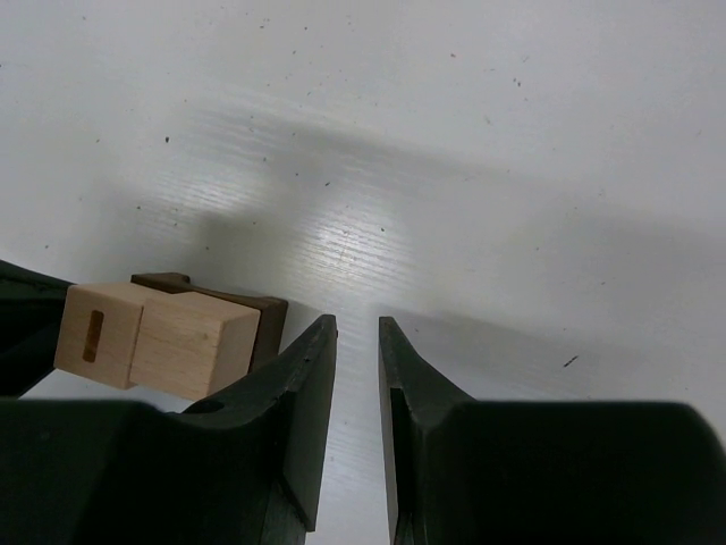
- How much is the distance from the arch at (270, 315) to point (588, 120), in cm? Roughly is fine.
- Around 15 centimetres, point to point.
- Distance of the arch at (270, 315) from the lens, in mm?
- 183 millimetres from the camera.
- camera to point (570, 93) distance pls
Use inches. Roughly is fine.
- Maybe 7 inches.
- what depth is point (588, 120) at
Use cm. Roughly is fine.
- Close to 18 centimetres.
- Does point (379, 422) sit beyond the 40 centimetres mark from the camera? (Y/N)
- N.
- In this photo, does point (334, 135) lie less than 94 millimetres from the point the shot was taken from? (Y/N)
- N.
